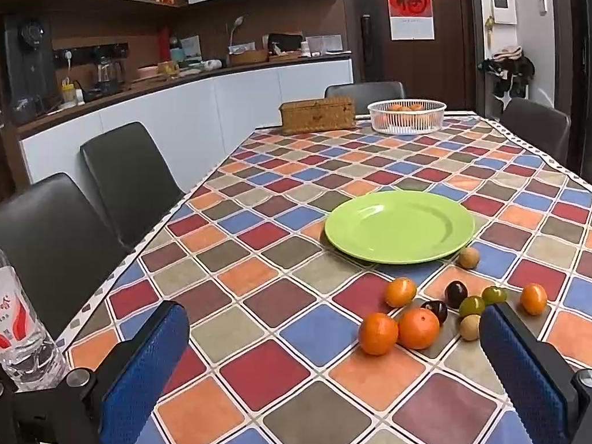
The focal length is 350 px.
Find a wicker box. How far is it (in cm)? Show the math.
Location: (314, 115)
Endpoints: (282, 118), (354, 111)
Apparent span = sqrt((354 - 282)^2 + (118 - 111)^2) = 72 px
Physical span ≈ 23.8 cm
Distance = focal length * physical span / apparent span = 350 * 23.8 / 72 = 115.7 cm
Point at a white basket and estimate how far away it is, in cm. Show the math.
Location: (400, 115)
Endpoints: (370, 116), (443, 116)
Apparent span = 443 - 370 = 73 px
Physical span ≈ 22.7 cm
Distance = focal length * physical span / apparent span = 350 * 22.7 / 73 = 108.8 cm
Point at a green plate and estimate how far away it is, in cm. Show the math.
Location: (396, 226)
Endpoints: (324, 227), (474, 227)
Apparent span = 474 - 324 = 150 px
Physical span ≈ 21.2 cm
Distance = focal length * physical span / apparent span = 350 * 21.2 / 150 = 49.5 cm
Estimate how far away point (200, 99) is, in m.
1.841
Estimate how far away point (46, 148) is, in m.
0.754
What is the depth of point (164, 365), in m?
0.088
